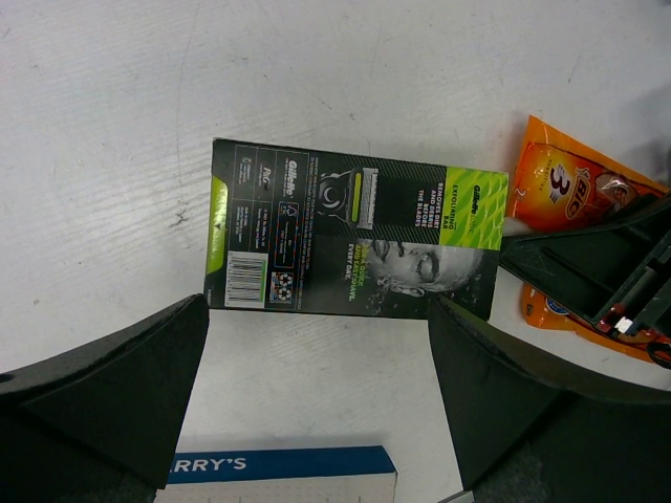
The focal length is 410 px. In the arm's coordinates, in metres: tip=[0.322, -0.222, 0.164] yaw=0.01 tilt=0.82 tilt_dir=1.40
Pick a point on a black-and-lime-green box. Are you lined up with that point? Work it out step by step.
Black-and-lime-green box: at (325, 233)
Going straight down, the gripper lands at: (296, 272)
Gap right in the picture: about 0.016 m
Gap up in the picture: about 0.023 m
Picture right, in the arm's axes = (cos(yaw), sin(yaw)) = (cos(0.01), sin(0.01)) = (1.000, 0.010)
Picture up, in the arm's axes = (-sin(yaw), cos(yaw)) = (-0.010, 1.000)
Move = gap right * picture right + gap up * picture up = 0.016 * (1.000, 0.010) + 0.023 * (-0.010, 1.000) = (0.016, 0.023) m
Target = tip + move = (0.322, -0.222) + (0.016, 0.023) = (0.338, -0.199) m
Length of the move = sqrt(0.016^2 + 0.023^2) = 0.028 m
Lined up (within 0.02 m)? 0.028 >= 0.02, so no
